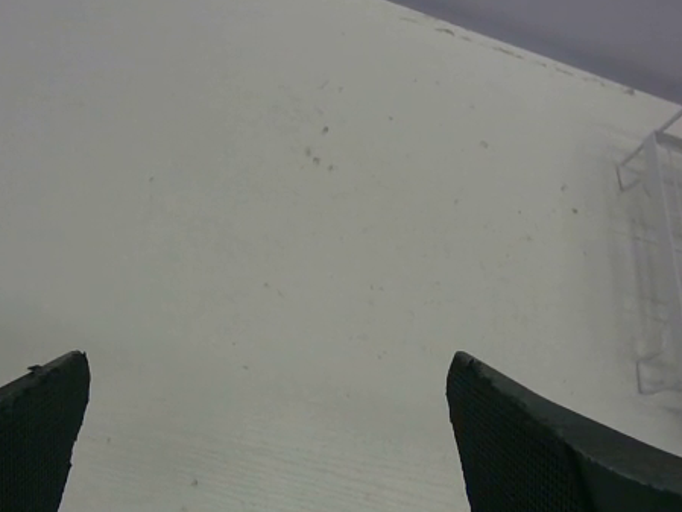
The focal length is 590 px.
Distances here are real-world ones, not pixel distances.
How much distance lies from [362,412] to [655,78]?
0.574 meters

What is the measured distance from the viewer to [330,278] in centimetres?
47.1

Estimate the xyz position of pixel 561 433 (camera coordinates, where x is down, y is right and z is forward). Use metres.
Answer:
(0.028, 0.035, 0.094)

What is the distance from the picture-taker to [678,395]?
0.529 metres

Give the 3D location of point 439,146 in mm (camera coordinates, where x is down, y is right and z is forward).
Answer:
(-103, 92, 579)

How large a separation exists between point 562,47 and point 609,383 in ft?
1.322

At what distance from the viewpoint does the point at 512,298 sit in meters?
0.521

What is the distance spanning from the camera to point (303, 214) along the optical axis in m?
0.492

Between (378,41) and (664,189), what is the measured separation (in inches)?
13.26

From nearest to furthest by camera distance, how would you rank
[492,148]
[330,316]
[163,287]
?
1. [163,287]
2. [330,316]
3. [492,148]

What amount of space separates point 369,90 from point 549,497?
1.744 feet

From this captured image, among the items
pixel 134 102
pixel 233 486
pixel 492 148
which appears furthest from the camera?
pixel 492 148

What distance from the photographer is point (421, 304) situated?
19.18 inches

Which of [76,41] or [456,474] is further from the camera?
[76,41]

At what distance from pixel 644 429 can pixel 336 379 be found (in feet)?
0.883

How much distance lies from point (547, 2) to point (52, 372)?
681mm

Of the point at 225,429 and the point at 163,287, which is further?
the point at 163,287

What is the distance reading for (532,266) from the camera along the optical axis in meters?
0.545

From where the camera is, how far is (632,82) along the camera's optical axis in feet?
2.462

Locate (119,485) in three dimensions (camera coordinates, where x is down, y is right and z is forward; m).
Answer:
(0.143, -0.139, 0.351)

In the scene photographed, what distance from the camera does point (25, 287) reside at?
390 mm

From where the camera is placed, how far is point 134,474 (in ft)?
1.170

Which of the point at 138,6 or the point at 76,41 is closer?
the point at 76,41
